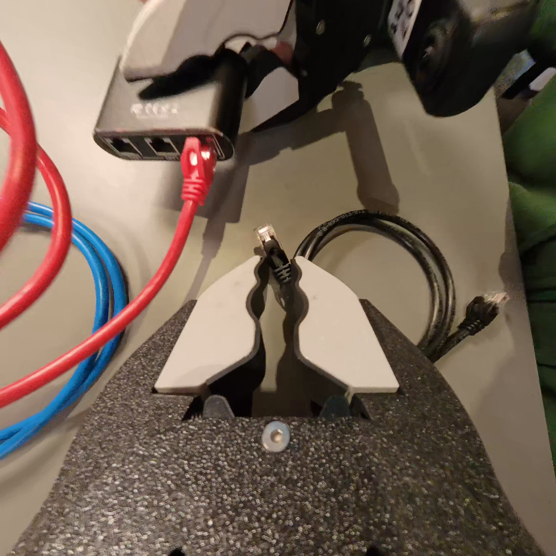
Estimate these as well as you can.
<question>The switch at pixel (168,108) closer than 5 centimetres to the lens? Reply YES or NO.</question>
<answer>NO</answer>
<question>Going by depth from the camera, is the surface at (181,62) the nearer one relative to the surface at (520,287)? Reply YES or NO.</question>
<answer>YES</answer>
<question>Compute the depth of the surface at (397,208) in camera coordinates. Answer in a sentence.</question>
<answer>The distance from the camera to the surface at (397,208) is 19.1 centimetres.</answer>
